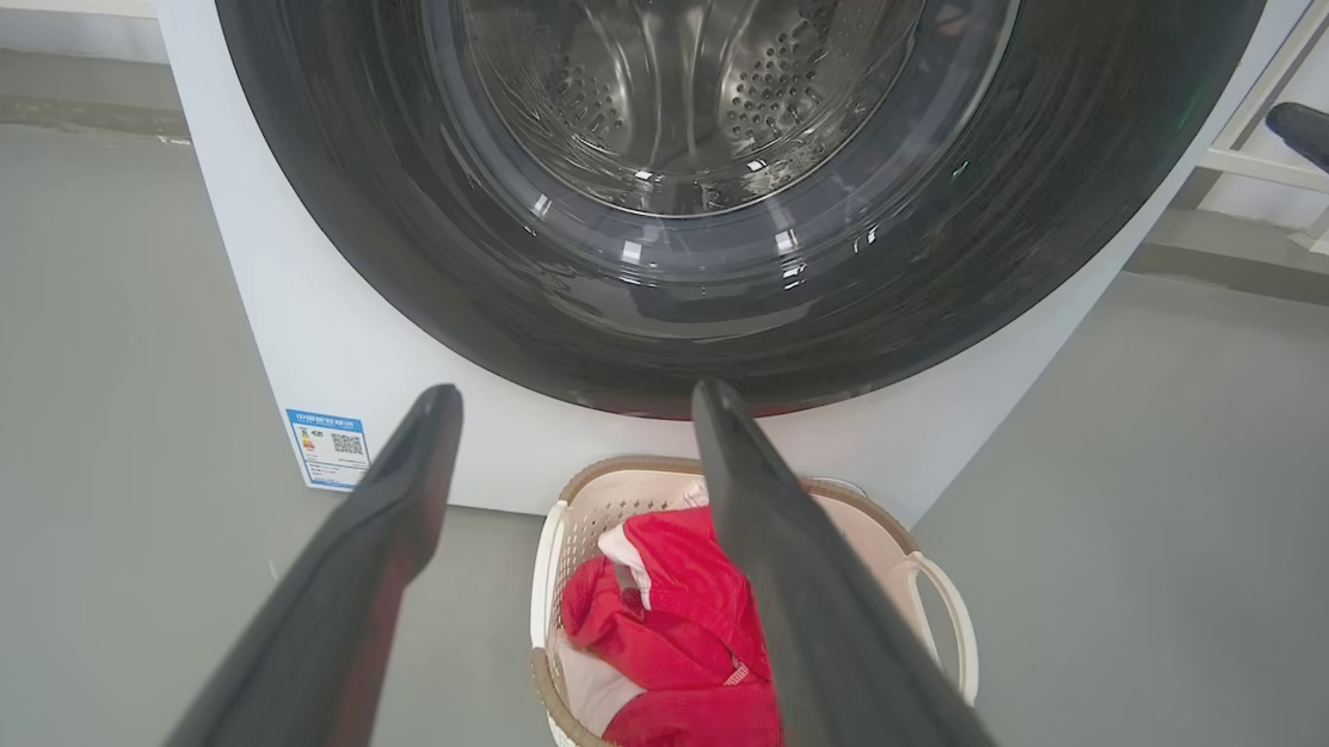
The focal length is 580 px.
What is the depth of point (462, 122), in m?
0.365
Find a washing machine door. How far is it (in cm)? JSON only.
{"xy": [325, 128], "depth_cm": 33.0}
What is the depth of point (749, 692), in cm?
43.1
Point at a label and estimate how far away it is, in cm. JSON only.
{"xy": [328, 445], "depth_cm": 57.0}
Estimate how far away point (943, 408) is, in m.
0.475
